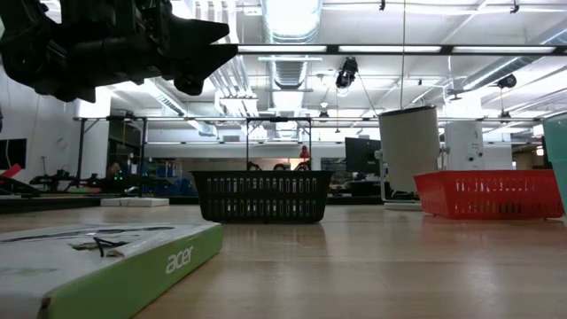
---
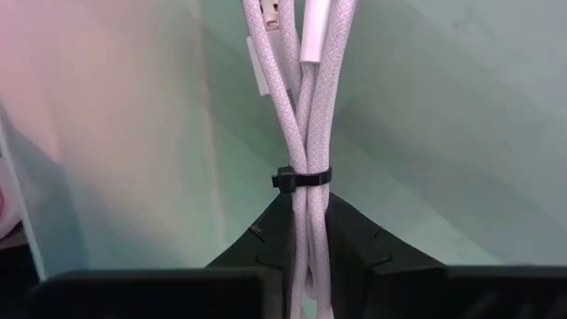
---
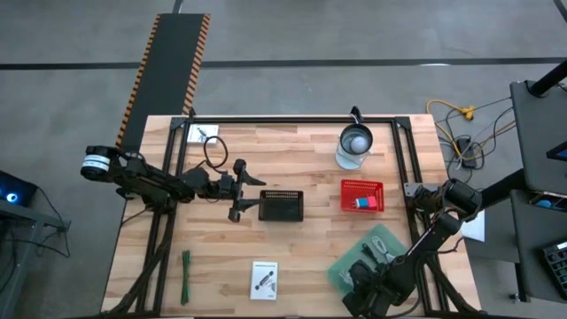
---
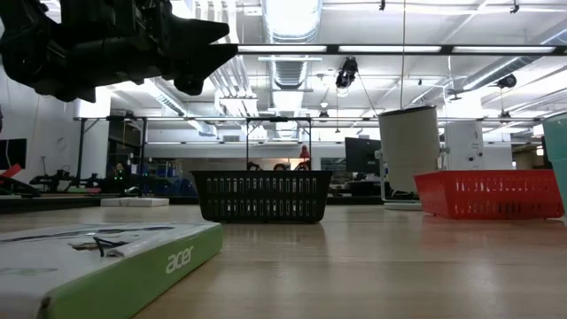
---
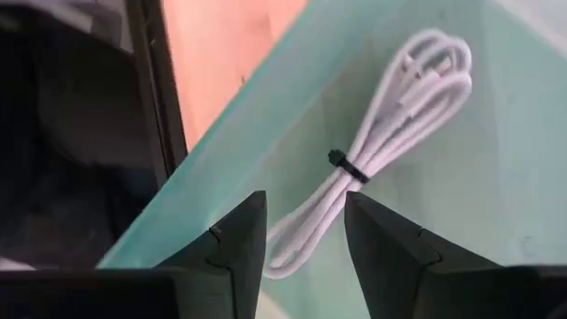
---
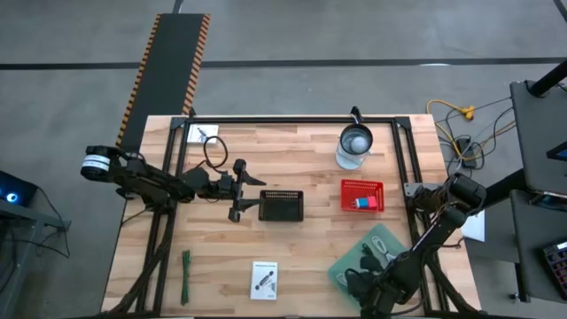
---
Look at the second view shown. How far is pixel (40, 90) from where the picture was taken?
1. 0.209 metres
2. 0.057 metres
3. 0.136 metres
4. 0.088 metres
3
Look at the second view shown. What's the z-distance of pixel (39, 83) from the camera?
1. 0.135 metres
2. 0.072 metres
1
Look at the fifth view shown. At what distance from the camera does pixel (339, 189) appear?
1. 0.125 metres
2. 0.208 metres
1
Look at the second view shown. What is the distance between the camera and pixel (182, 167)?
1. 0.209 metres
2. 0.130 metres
2
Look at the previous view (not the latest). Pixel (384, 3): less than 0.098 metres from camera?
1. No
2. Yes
1
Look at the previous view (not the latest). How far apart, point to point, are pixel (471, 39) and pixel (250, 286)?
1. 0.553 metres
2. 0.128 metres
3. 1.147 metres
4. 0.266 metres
2
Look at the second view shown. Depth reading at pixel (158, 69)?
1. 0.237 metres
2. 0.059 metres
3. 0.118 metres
3
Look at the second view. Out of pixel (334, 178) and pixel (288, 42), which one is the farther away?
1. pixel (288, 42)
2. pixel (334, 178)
2
